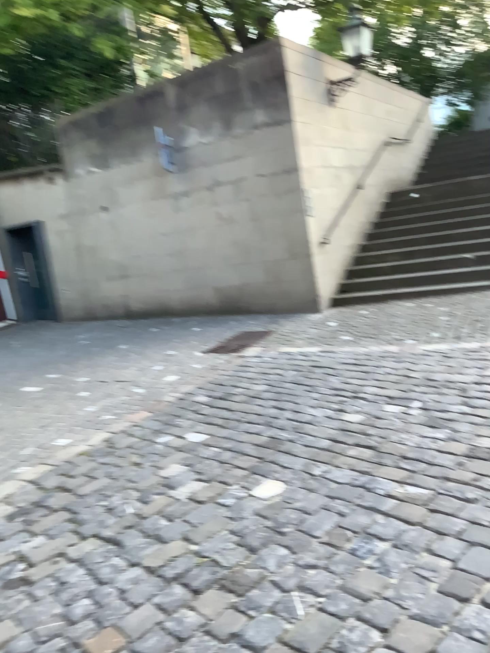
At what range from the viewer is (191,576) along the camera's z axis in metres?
2.12

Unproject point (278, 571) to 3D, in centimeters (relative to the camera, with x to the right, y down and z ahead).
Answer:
(13, 92, 206)

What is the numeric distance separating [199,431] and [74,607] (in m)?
1.71

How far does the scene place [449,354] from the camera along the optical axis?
14.5ft

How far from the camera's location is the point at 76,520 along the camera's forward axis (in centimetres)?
273

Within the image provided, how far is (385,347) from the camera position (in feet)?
16.3

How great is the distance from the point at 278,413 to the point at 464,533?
179 centimetres

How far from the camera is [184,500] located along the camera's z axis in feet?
9.01

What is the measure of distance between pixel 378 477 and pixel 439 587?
812 mm

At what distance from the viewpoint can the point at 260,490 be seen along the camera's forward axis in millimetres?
2722

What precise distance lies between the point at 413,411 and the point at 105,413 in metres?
2.41

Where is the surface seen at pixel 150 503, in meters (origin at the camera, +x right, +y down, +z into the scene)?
(-0.48, 0.90, 2.77)

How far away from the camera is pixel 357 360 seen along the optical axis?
15.4 feet

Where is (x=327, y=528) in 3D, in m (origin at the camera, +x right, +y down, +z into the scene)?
(0.34, 0.84, 2.29)

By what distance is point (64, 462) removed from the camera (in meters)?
3.53

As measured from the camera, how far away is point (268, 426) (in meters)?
3.58

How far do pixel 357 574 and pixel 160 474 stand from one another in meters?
1.43

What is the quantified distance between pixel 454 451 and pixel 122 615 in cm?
174
